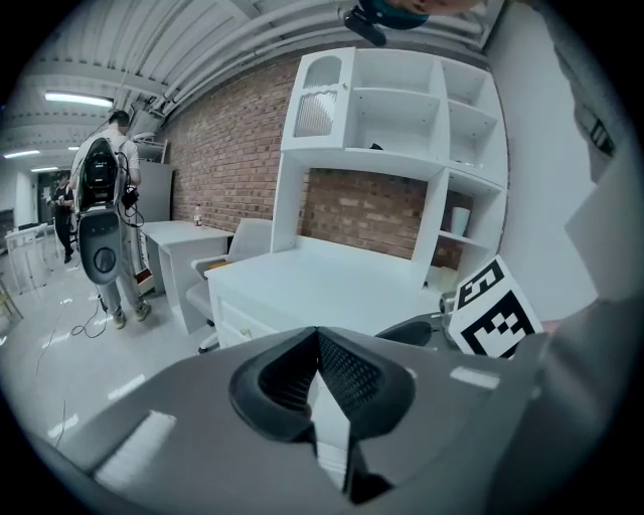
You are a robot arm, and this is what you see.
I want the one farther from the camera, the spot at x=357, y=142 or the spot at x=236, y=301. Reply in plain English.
The farther one is the spot at x=357, y=142.
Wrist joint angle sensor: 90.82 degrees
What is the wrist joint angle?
The wrist joint angle is 90.82 degrees.
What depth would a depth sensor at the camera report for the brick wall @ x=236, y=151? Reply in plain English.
The camera is 111.2 cm from the brick wall @ x=236, y=151.
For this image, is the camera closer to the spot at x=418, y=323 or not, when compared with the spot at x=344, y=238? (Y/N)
Y.
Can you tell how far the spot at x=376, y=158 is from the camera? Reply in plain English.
Roughly 55.5 cm.
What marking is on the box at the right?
It has black and white square marker patterns on its faces.
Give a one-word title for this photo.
Workspace
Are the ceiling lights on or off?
The ceiling lights are on.
